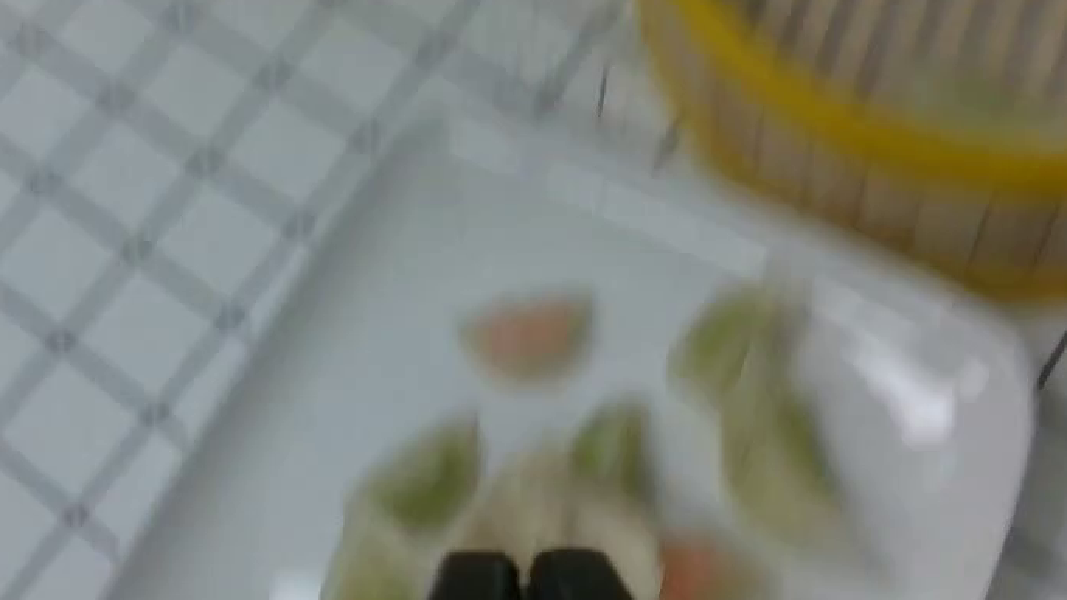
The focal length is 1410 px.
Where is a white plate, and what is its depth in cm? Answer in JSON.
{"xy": [494, 213], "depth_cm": 49.7}
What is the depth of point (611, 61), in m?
0.53
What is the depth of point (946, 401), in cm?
42.2
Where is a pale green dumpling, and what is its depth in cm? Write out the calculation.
Position in the image: (418, 488)
Edge pixels: (390, 518), (479, 429)
Apparent size = √((479 − 390)² + (518 − 429)²) = 126 px
Physical size ≈ 4.1 cm
Distance from the camera = focal length × physical size / apparent size = 1410 × 4.1 / 126 = 45.9 cm
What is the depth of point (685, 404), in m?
0.45
